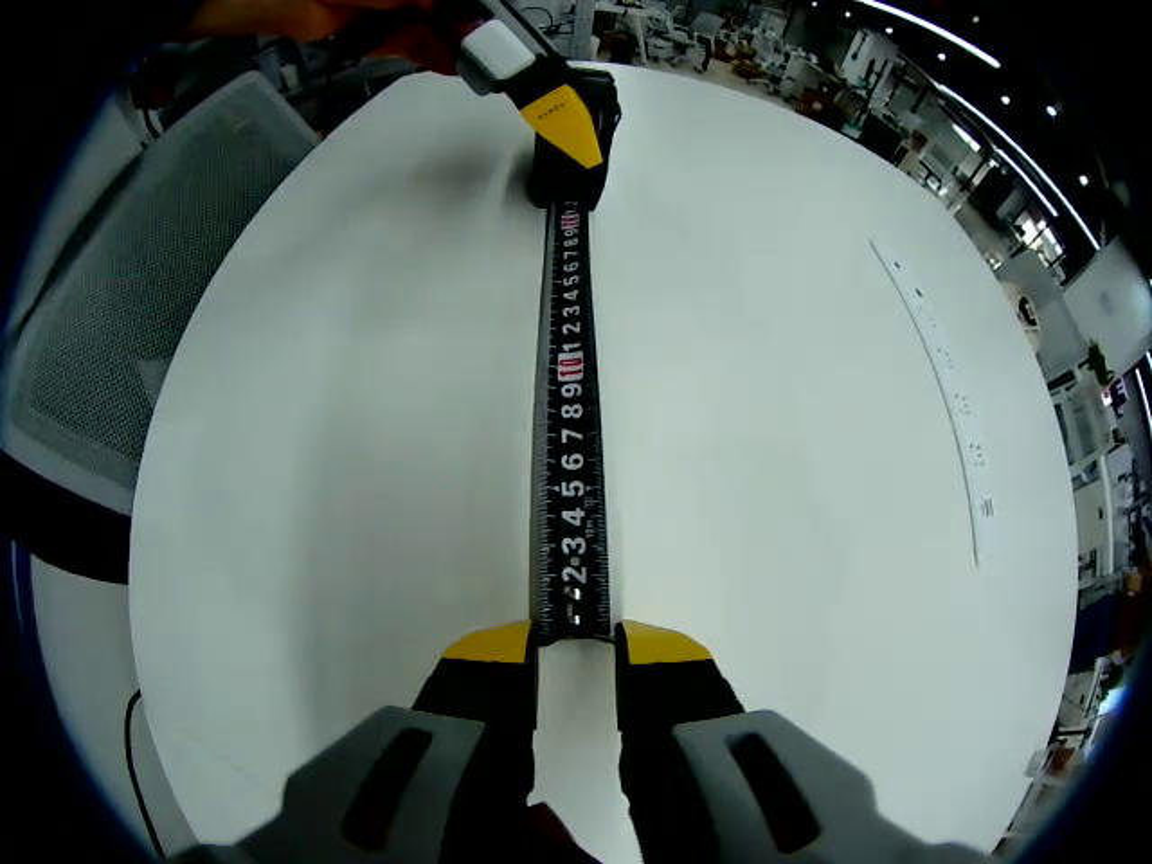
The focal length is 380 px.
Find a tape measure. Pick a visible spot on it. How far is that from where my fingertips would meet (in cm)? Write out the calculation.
Where the fingertips would meet: at (594, 617), depth ~ 12.5 cm
Tape measure: at (569, 513), depth ~ 12.3 cm
Forward = object depth - fingertip depth = 12.3 - 12.5 = -0.2 cm
Right of the fingertips ~ -0.8 cm
Down from the fingertips ~ -3.9 cm
Total distance = sqrt(forward**2 + right**2 + down**2) = sqrt((-0.2)**2 + (-0.8)**2 + (-3.9)**2) = 4.0 cm
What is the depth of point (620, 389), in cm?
16.2
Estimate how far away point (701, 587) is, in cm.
13.6
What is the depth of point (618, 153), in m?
0.237
